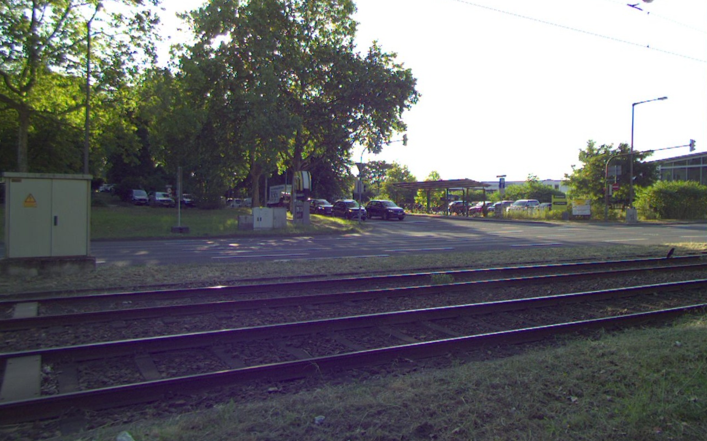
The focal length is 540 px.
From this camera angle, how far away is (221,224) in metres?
29.6

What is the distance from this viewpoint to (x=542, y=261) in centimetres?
1442

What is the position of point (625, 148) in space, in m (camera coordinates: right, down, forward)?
(23.93, -6.14, 48.04)

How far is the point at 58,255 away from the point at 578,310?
29.0 ft

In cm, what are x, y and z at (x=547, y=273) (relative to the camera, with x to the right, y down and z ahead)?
(409, 108, 1153)

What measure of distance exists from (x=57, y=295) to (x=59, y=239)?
6.56ft

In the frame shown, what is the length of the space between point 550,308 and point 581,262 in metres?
6.81

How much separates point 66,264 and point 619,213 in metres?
51.3

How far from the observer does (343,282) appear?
1063 cm

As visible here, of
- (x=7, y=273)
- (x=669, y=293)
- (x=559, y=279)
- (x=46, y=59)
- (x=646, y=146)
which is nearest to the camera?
(x=7, y=273)

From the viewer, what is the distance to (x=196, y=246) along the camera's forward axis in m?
18.9

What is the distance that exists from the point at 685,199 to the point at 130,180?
60.5m

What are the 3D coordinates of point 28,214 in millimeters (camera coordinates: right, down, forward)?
(-5774, -93, 9576)

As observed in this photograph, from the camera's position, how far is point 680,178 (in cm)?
5526

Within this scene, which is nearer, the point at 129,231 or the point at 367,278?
the point at 367,278

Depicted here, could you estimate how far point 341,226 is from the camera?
105 ft

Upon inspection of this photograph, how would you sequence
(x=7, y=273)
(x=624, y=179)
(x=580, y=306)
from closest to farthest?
(x=580, y=306), (x=7, y=273), (x=624, y=179)

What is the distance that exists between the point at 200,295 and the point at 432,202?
55.2m

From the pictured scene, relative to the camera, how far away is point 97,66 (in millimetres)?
31394

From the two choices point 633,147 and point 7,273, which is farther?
point 633,147

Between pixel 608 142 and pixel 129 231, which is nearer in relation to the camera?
pixel 129 231

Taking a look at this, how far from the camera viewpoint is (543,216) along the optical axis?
46.0 metres

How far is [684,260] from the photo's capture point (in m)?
14.1
